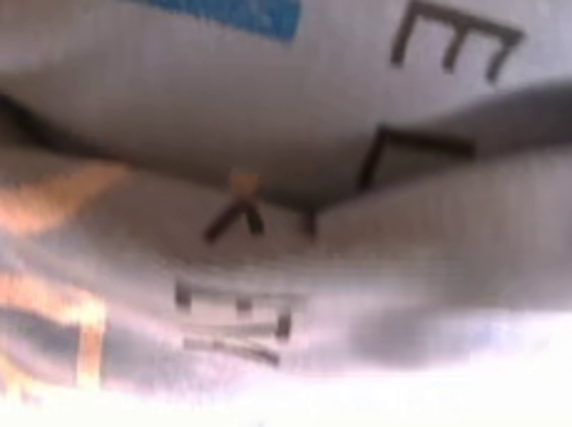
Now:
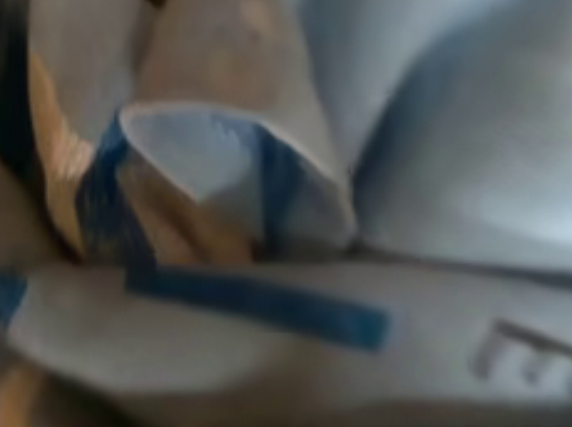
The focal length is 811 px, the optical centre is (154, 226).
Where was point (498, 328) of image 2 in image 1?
[415, 9]
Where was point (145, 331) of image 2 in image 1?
[51, 26]
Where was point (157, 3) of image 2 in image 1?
out of view
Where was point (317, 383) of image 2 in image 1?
[232, 79]
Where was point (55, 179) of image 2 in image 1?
out of view
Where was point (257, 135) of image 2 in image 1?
out of view
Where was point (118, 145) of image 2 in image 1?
out of view
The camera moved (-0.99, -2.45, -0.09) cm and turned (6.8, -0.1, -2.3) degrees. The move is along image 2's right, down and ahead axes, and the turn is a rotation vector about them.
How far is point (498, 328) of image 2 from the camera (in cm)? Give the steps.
Match in image 1: (415, 9)
Lens distortion: small
With the camera's turn undone = (415, 9) rotated by (-6.8, 0.1, 2.3) degrees = (417, 120)
Parallax in y = 120 - 328 = -208 px
Pixels from centre = 120 - 226 = -106 px
Depth = (focal length * move down - pixels from centre * move ahead) / parallax = (811 * (-2.45) - (-106) * (-0.09)) / (-208) = (-1986.95 - 9.54) / (-208) = -1996.49 / (-208) = 9.6 cm
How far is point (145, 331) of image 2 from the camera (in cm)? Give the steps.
Match in image 1: (51, 26)
Lens distortion: small
With the camera's turn undone = (51, 26) rotated by (-6.8, 0.1, 2.3) degrees = (61, 122)
Parallax in y = 122 - 331 = -209 px
Pixels from centre = 122 - 226 = -104 px
Depth = (focal length * move down - pixels from centre * move ahead) / parallax = (811 * (-2.45) - (-104) * (-0.09)) / (-209) = (-1986.95 - 9.36) / (-209) = -1996.31 / (-209) = 9.6 cm
